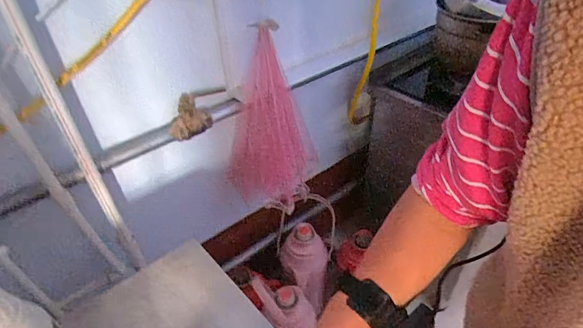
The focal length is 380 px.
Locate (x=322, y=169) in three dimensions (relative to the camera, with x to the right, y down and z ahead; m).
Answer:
(0.106, 0.019, 1.281)

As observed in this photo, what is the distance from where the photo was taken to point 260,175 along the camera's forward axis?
113.4cm

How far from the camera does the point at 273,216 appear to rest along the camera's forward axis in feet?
4.102

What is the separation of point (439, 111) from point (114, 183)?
3.030 feet

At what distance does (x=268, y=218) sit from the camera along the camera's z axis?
1247mm

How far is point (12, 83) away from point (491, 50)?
656 mm

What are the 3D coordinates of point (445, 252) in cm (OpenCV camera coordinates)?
(16.1, 9.3, 39.5)

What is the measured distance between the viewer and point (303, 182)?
4.129ft

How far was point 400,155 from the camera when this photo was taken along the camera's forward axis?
50.34 inches

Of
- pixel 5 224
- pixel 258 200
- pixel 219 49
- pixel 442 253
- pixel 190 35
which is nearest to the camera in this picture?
pixel 442 253

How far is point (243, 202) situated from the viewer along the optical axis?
3.838 feet

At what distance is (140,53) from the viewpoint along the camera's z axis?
95.8cm

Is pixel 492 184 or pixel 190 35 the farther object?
pixel 190 35

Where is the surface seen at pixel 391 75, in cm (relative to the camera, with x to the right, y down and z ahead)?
(30.1, -26.6, 113.3)

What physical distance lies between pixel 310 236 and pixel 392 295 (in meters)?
0.793

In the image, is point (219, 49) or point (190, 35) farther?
point (219, 49)

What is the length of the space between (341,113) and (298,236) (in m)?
0.417

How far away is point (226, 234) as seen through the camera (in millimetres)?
1210

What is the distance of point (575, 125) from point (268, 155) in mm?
951

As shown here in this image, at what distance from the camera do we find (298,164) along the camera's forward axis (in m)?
1.215

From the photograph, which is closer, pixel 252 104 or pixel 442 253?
pixel 442 253

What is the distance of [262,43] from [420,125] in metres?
0.598

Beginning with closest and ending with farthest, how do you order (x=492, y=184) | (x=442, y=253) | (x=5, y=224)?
1. (x=492, y=184)
2. (x=442, y=253)
3. (x=5, y=224)
